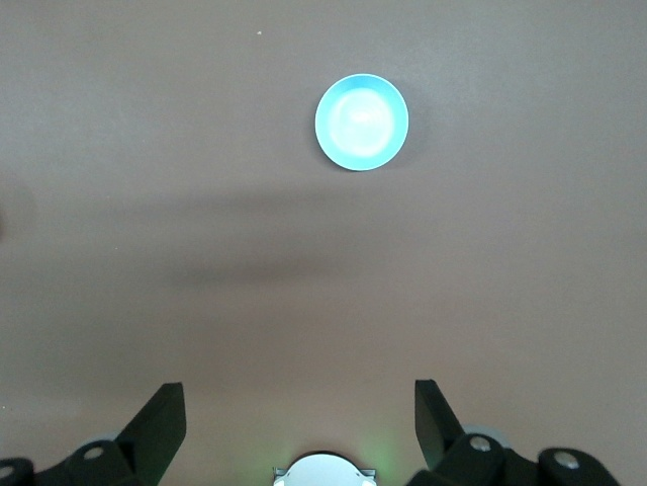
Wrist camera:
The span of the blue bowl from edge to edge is 125 mm.
